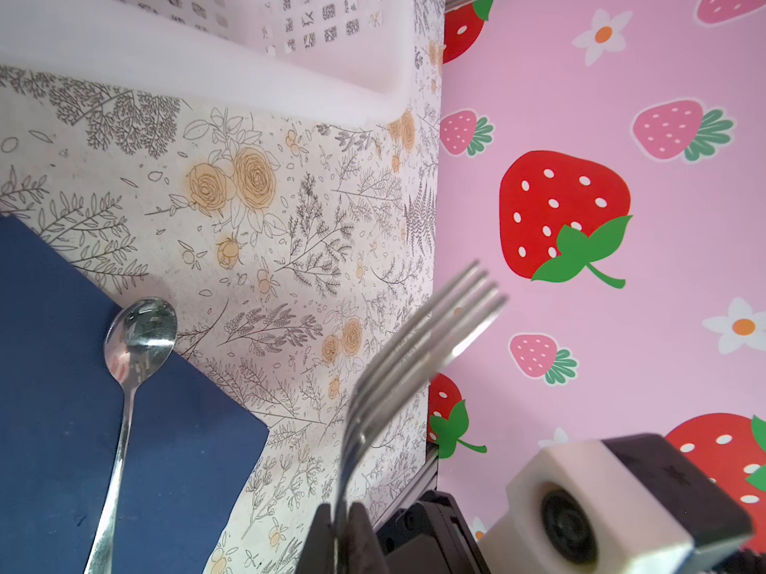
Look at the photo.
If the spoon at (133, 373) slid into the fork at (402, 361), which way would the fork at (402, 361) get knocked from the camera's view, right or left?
Right
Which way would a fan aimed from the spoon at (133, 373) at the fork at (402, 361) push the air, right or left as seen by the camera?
Right
